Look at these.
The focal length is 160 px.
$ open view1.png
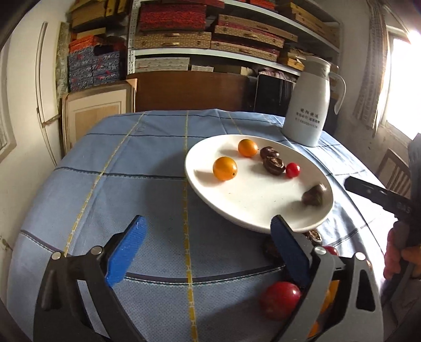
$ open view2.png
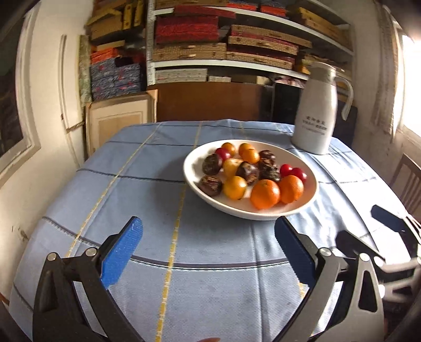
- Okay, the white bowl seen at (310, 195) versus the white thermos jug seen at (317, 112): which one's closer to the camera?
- The white bowl.
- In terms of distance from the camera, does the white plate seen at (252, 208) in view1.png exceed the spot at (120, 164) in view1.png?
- No.
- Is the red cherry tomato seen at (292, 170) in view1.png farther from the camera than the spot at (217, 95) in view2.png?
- No.
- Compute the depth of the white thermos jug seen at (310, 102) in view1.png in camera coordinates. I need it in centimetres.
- 38.1 centimetres.
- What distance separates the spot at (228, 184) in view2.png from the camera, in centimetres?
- 24.3 centimetres.
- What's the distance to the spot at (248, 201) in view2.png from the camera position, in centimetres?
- 24.7 centimetres.
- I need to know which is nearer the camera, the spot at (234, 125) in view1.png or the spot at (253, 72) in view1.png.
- The spot at (234, 125) in view1.png.
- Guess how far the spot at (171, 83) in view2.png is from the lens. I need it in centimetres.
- 104.1 centimetres.
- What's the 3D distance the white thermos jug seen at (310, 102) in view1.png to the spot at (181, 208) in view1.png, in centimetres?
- 45.9 centimetres.
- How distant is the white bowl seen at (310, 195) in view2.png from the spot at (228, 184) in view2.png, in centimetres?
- 14.0 centimetres.
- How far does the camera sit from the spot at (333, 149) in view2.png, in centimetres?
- 47.0 centimetres.
